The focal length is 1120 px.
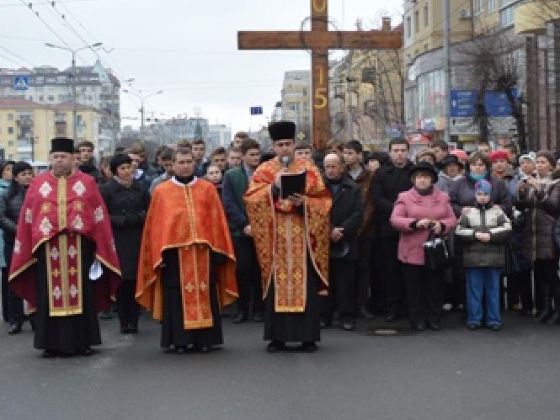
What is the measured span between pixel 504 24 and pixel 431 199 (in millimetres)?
38430

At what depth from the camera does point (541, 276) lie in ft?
40.1

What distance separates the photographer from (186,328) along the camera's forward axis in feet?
33.7

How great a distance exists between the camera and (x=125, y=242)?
39.6 feet

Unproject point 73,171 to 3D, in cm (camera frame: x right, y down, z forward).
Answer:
(-195, -37, 1062)

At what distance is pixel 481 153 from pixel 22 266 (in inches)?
207

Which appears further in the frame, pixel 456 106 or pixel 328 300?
pixel 456 106

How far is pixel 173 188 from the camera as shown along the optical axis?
10.5m

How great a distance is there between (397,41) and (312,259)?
17223mm

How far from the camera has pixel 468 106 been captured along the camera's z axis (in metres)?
38.5

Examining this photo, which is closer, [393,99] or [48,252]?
[48,252]

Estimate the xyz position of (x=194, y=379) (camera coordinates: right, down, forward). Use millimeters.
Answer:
(-679, 1353, 8982)

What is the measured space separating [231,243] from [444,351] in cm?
224

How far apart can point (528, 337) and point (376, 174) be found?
2.48 m

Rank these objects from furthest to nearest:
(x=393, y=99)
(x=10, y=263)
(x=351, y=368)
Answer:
(x=393, y=99) > (x=10, y=263) > (x=351, y=368)

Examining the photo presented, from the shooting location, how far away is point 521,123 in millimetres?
36595

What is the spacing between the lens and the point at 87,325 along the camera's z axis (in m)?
10.4

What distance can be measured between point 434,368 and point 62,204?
3.76 m

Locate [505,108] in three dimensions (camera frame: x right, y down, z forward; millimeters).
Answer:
(7777, -3510, 38240)

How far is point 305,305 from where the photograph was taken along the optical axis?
1028 cm

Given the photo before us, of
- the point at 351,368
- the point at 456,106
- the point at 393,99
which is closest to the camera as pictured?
the point at 351,368

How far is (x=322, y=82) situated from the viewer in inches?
1002

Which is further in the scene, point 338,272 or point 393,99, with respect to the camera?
point 393,99
